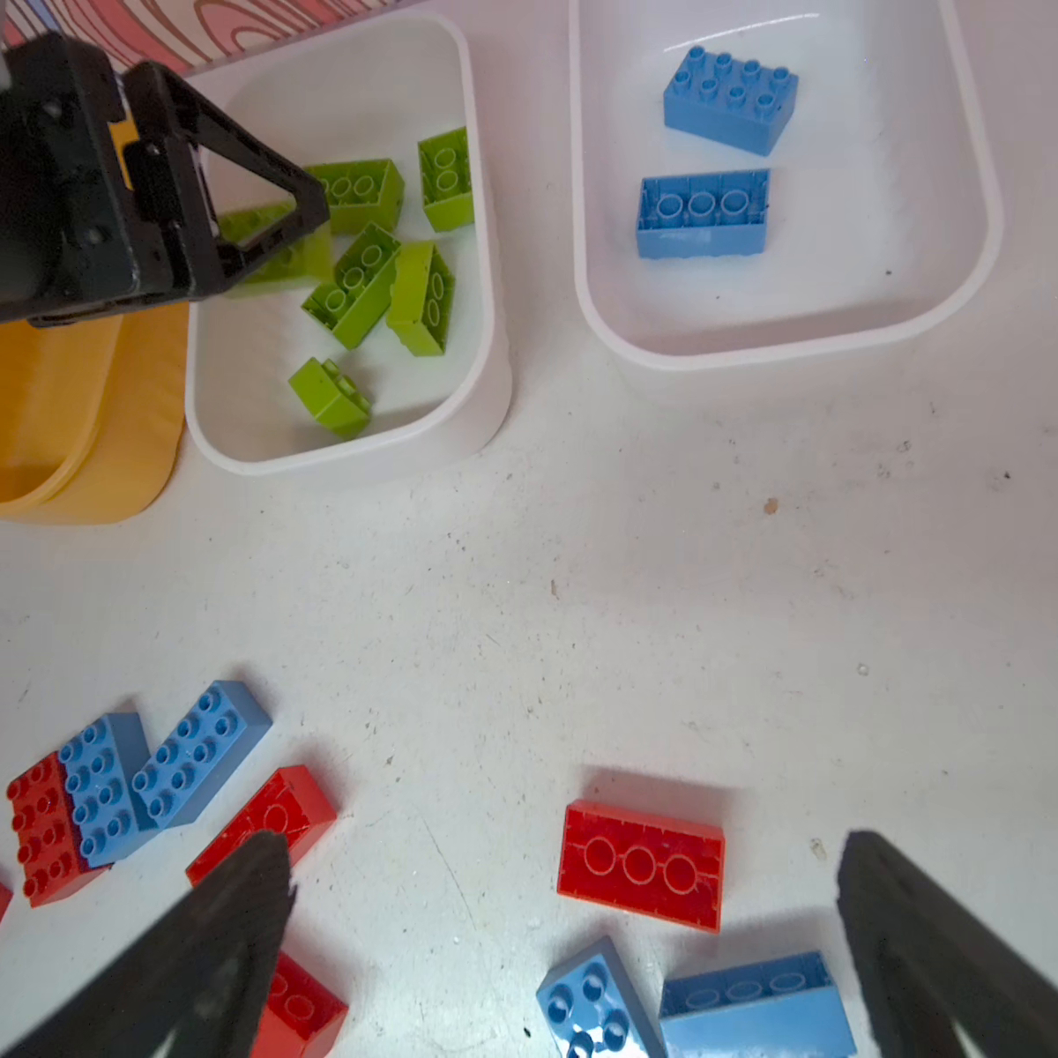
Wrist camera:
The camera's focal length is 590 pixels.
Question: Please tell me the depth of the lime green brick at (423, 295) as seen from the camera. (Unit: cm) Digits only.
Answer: 31.5

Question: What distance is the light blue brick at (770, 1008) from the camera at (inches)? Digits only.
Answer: 8.1

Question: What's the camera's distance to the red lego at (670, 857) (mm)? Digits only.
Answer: 234

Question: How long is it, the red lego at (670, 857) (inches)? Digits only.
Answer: 2.5

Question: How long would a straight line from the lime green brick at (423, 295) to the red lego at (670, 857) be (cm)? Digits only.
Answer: 27.6

